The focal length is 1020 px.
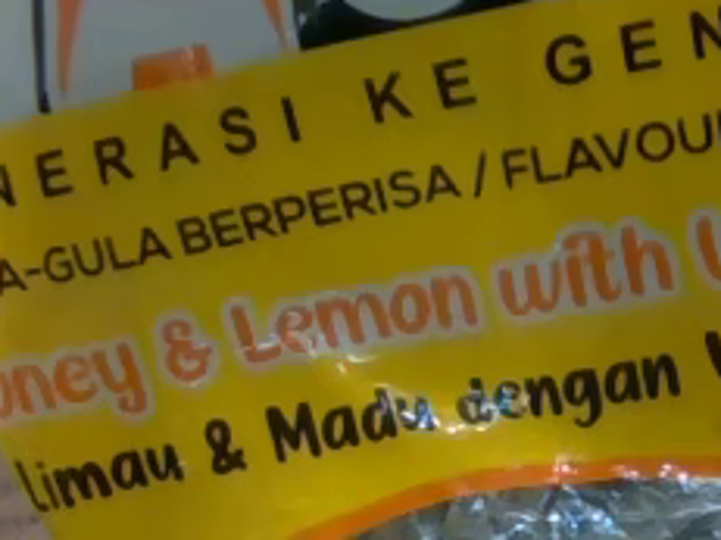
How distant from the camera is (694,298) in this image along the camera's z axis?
0.068 meters

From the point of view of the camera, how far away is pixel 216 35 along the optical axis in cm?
7.5

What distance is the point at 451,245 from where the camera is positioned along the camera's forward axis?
72mm

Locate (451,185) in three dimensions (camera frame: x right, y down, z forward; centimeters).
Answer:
(0.7, -0.6, 7.1)

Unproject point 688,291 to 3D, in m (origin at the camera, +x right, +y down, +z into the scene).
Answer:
(0.023, 0.001, 0.068)

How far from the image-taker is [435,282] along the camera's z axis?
7.3 centimetres

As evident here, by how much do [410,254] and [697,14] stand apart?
26 mm

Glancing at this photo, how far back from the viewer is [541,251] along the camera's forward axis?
7.0 centimetres

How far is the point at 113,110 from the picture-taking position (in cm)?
7.8

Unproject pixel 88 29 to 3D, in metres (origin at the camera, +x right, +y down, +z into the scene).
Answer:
(-0.018, -0.017, 0.079)

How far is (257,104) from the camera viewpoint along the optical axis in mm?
74

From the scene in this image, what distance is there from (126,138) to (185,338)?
0.049ft

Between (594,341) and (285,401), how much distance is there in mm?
24

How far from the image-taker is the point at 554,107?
6.8cm

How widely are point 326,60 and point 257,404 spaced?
0.026 metres

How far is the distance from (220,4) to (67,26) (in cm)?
1.2

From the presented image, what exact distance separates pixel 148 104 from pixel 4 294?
19 mm

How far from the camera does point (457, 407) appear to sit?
0.076m
